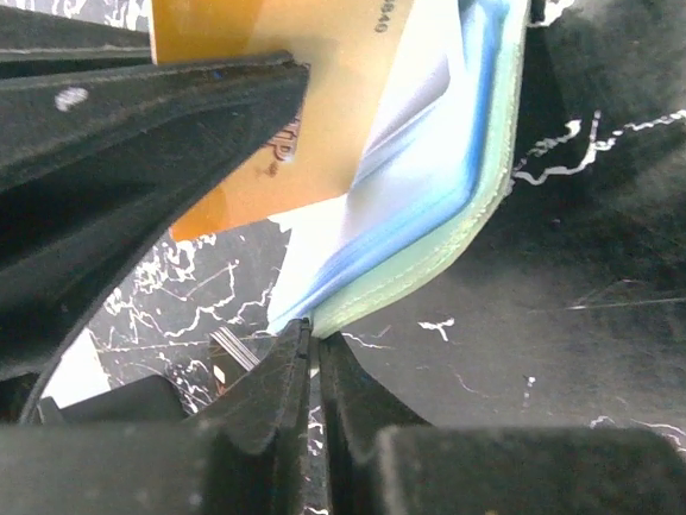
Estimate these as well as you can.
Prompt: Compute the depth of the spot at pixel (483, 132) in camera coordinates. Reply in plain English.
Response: I'd estimate 116mm.

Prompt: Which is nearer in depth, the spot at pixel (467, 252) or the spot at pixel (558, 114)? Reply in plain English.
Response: The spot at pixel (558, 114), it seems.

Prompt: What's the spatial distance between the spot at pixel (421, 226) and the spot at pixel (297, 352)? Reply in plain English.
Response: Somewhere around 40mm.

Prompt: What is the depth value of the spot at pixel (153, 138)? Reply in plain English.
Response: The depth is 90mm.

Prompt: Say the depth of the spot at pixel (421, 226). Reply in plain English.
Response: Estimated at 119mm.

